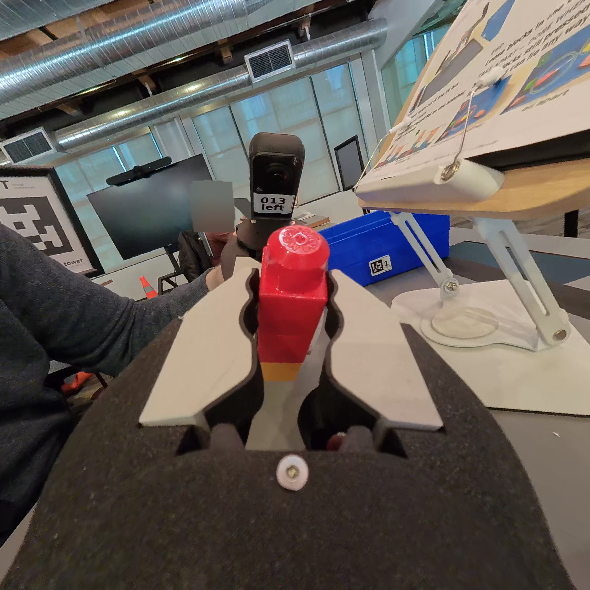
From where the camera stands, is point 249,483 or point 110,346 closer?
point 249,483

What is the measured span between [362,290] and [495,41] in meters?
0.25

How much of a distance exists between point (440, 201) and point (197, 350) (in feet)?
0.62

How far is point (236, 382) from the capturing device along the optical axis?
2.74 inches

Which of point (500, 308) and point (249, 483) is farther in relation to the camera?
point (500, 308)

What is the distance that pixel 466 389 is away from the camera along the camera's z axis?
0.231 ft

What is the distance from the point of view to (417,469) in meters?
0.05

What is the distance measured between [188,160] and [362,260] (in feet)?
12.54

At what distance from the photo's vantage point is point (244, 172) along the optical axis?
4943 mm

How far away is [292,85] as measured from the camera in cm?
452.4

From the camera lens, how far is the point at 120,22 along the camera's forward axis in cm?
244.8

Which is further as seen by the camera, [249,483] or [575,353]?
[575,353]

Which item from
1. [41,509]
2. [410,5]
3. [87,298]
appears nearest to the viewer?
[41,509]

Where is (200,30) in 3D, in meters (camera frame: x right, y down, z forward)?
(-0.980, -2.710, 2.628)

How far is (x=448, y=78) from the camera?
0.841ft

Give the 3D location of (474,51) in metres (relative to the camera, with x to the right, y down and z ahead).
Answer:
(0.155, -0.211, 0.227)

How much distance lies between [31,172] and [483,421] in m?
1.01

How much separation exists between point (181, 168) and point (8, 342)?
3.86 meters

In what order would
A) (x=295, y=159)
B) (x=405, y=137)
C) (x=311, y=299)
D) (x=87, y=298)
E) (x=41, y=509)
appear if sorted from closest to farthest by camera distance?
(x=41, y=509) < (x=311, y=299) < (x=295, y=159) < (x=405, y=137) < (x=87, y=298)

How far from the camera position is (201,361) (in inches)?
2.98

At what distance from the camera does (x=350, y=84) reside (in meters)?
4.62

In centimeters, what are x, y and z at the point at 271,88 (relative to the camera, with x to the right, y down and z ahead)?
(-41.7, -355.4, 443.8)

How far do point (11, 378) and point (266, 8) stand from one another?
3855mm
